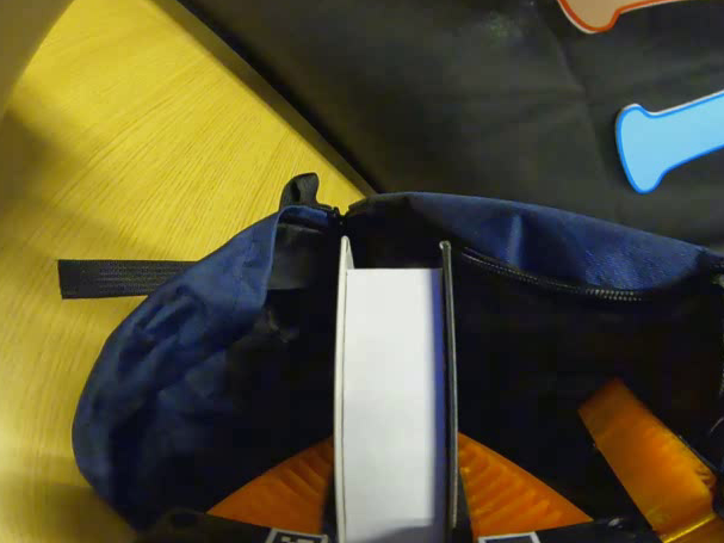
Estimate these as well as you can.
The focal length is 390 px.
Which sits further from the lens, pixel x=345, y=417 or pixel x=676, y=78?
Pixel x=676, y=78

How far apart are pixel x=375, y=338 and pixel x=345, y=417 in real space, point to point?
Approx. 1.1 inches

Please report the distance between the lens and pixel x=375, y=338.
Approx. 4.4 inches

Could you work out the distance between pixel x=693, y=117 and pixel x=663, y=60?
Approx. 3.8 inches

Does the camera see pixel x=663, y=60 from a shorter distance than pixel x=693, y=117? Write 1 for yes and 0 for no.
1

